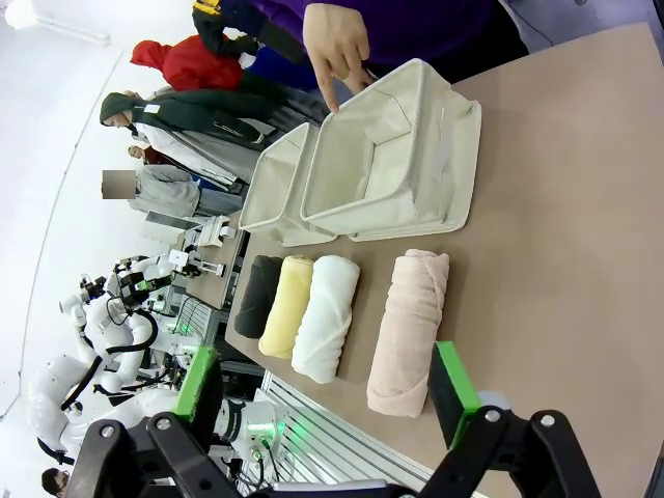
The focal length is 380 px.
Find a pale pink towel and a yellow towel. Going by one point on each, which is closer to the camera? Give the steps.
Pale pink towel: at (416, 298), depth ~ 46.0 cm
Yellow towel: at (277, 341), depth ~ 74.7 cm
Comparison: 46.0 < 74.7
Closer: pale pink towel
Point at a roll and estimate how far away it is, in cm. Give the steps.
Position in the image: (328, 315)
Edge pixels: (311, 378), (341, 257)
Size in the image = sqrt((341 - 311)**2 + (378 - 257)**2) = 125 px
Actual size ~ 20.7 cm
Depth = focal length * actual size / size in the image = 380 * 20.7 / 125 = 62.9 cm
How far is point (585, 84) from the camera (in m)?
0.374
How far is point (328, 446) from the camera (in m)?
0.820
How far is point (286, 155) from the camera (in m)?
0.923
